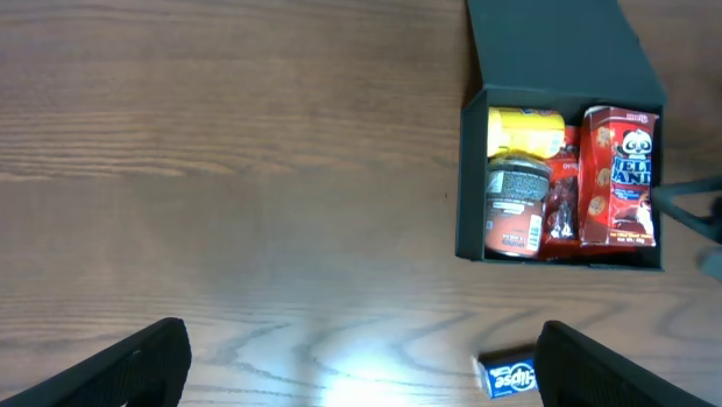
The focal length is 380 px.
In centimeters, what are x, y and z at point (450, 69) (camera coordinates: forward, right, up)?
(47.8, 11.2, 16.9)

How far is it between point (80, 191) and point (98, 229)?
50 mm

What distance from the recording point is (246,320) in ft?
1.470

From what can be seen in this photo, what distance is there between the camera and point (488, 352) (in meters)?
0.458

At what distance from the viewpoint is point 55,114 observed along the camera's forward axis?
1.491 ft

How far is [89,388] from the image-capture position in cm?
6.4

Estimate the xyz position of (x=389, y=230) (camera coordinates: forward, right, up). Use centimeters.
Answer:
(46.2, 3.5, -3.3)

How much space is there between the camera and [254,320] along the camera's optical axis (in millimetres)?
448

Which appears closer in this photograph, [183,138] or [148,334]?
[148,334]

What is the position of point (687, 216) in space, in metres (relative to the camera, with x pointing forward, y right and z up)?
(0.338, 0.294, -0.012)

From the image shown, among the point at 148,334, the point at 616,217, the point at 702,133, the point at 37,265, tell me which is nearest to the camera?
the point at 148,334

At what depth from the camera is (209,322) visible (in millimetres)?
446

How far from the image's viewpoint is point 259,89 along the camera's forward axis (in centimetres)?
46.7

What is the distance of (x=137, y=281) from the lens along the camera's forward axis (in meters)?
0.446

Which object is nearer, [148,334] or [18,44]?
[148,334]

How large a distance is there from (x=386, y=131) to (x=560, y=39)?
0.230 meters

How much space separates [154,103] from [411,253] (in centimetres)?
36.5

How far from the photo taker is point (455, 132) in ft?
1.553

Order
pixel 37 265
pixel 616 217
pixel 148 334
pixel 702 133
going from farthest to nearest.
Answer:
1. pixel 702 133
2. pixel 37 265
3. pixel 616 217
4. pixel 148 334

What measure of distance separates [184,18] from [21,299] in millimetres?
390

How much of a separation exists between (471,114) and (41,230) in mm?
529

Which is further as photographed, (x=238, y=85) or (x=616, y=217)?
(x=238, y=85)

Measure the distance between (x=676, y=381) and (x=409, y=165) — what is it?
426 mm
